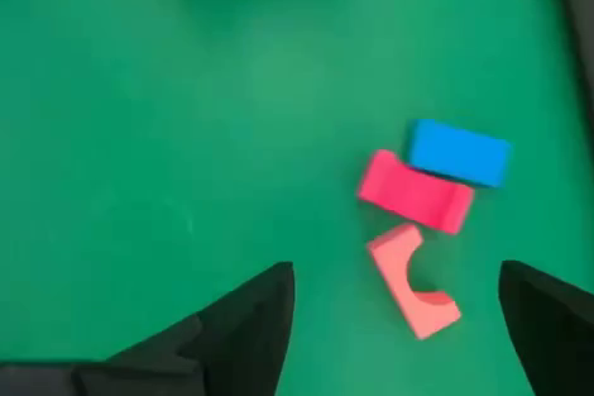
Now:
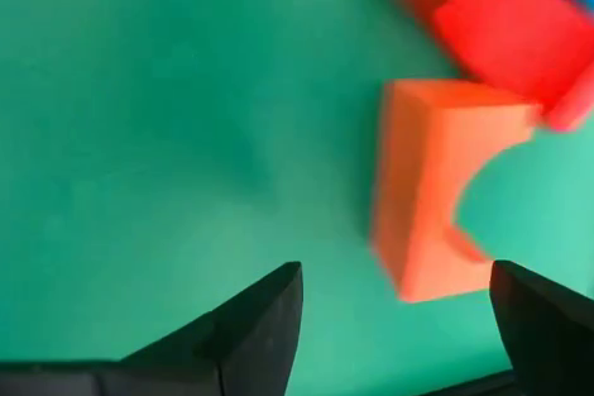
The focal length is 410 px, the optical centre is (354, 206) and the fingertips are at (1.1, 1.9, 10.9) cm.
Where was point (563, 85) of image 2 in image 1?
[442, 217]
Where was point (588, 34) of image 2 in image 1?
[446, 188]
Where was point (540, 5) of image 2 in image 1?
[418, 181]
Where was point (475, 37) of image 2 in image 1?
[393, 202]
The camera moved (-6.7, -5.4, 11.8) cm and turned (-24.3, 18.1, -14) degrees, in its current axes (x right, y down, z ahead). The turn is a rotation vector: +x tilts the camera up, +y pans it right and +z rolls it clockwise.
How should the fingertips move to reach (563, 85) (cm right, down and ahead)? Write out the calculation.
In image 1: (442, 217)
Lens distortion: small
Corrected for the turn = (442, 217) rotated by (24.3, -18.1, 14) degrees = (329, 42)
Shift in x = 329 - 563 = -234 px
Pixels from centre = 329 - 354 = -25 px
Depth = (focal length * move right - pixels from centre * move ahead) / shift = (410 * (-6.7) - (-25) * 11.8) / (-234) = (-2747 - (-295)) / (-234) = -2452 / (-234) = 10.5 cm
Right of the camera = (x - centre x) * depth / focal length = (563 - 354) * 10.5 / 410 = 5.4 cm
Down from the camera = (y - centre y) * depth / focal length = (85 - 206) * 10.5 / 410 = -3.1 cm
From the fingertips = (right, down, depth) - fingertips = (5.4, -3.1, 10.5) - (1.1, 1.9, 10.9) = (4.3, -5.0, -0.4) cm
Would closing now pinch that exact spot? no
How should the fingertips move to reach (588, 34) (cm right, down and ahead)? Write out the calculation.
In image 1: (446, 188)
Lens distortion: small
Corrected for the turn = (446, 188) rotated by (24.3, -18.1, 14) degrees = (342, 11)
Shift in x = 342 - 588 = -246 px
Pixels from centre = 342 - 354 = -12 px
Depth = (focal length * move right - pixels from centre * move ahead) / shift = (410 * (-6.7) - (-12) * 11.8) / (-246) = (-2747 - (-141.6)) / (-246) = -2605.4 / (-246) = 10.6 cm
Right of the camera = (x - centre x) * depth / focal length = (588 - 354) * 10.6 / 410 = 6.0 cm
Down from the camera = (y - centre y) * depth / focal length = (34 - 206) * 10.6 / 410 = -4.4 cm
From the fingertips = (right, down, depth) - fingertips = (6.0, -4.4, 10.6) - (1.1, 1.9, 10.9) = (4.9, -6.3, -0.3) cm
Would closing now pinch that exact spot? no
